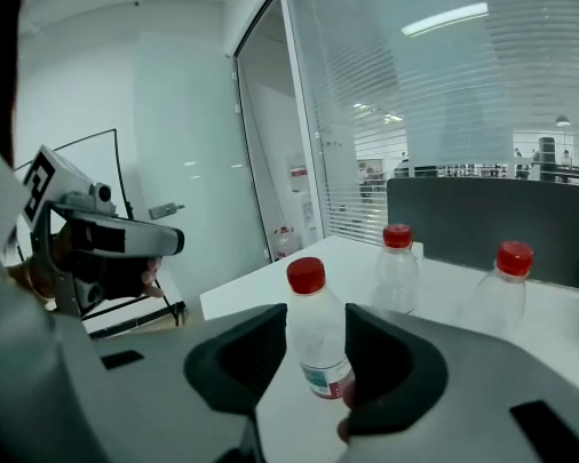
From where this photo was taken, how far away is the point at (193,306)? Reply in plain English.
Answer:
Along the camera's viewing axis, the point at (193,306) is 1.302 m out.
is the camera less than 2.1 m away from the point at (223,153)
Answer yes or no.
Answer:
Yes.
